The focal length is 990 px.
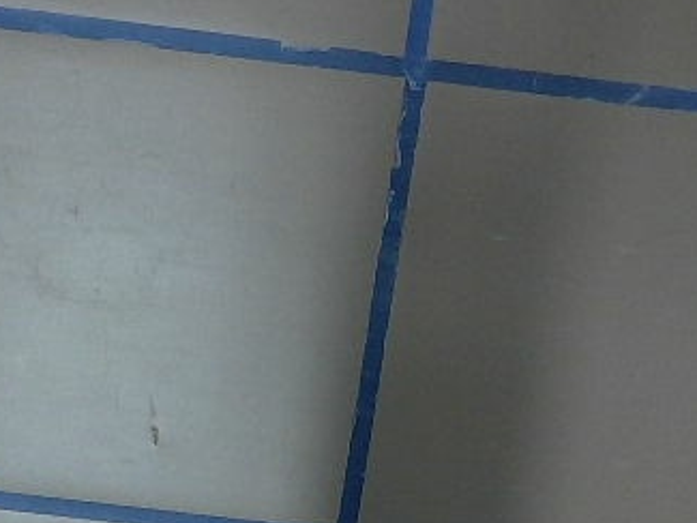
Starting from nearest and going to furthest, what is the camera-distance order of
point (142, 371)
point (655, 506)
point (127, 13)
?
point (127, 13) → point (142, 371) → point (655, 506)

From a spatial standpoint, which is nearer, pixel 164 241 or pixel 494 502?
pixel 164 241

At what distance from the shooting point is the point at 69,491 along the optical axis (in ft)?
1.611

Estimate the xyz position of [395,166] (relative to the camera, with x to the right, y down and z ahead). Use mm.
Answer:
(22, -45, 475)

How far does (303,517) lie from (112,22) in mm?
260

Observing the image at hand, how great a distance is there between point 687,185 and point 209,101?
228mm

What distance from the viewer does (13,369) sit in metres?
0.477

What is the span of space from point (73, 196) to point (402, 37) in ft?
0.559

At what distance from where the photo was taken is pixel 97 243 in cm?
47.0

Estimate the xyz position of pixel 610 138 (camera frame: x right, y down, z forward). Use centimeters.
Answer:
(12.1, -5.7, 48.1)

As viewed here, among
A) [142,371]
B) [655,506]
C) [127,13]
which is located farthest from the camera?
[655,506]

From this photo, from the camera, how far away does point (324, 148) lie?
0.471 m

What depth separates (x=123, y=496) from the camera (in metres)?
0.494

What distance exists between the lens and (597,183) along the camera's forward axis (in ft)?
1.590

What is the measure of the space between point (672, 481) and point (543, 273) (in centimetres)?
12.8

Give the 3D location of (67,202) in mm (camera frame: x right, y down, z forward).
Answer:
(-134, -28, 466)

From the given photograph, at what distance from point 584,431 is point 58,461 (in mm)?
264

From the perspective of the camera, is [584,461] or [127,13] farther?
[584,461]

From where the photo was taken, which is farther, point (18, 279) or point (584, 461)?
point (584, 461)

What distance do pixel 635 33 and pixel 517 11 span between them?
0.055m

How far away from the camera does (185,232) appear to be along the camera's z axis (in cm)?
47.3

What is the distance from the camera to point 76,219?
0.467m

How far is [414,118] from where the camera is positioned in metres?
0.472
